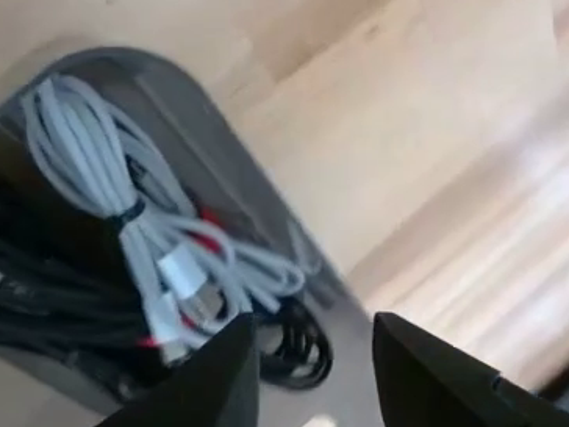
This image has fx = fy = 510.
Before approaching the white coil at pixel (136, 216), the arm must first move 6.1 cm to the left and 0.2 cm up.
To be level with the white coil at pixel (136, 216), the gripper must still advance 7.4 cm.
